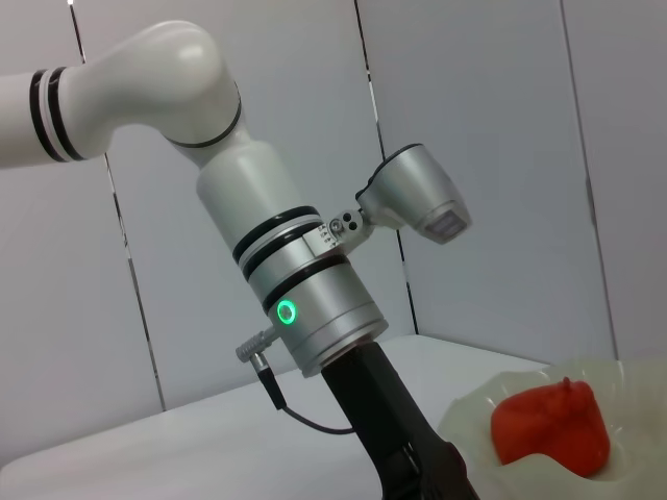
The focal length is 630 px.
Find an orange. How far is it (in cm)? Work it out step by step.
Location: (550, 425)
Edge pixels: (496, 452), (602, 418)
Size in pixels = √((602 - 496)² + (452 - 418)²) = 111 px
Real size ≈ 8.3 cm
Distance from the camera = focal length × real size / size in pixels = 630 × 8.3 / 111 = 47.1 cm
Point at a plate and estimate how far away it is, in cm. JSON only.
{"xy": [636, 438], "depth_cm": 51.0}
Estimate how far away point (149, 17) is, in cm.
86.4
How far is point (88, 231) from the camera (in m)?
0.852
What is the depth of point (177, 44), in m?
0.369
